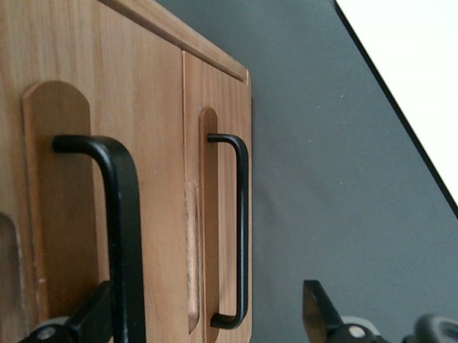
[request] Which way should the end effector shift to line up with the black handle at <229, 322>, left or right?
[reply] right
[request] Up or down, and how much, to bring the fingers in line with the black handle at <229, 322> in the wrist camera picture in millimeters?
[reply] down 88 mm
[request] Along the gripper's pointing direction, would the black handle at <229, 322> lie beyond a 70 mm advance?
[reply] yes
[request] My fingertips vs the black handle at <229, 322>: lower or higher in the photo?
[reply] higher
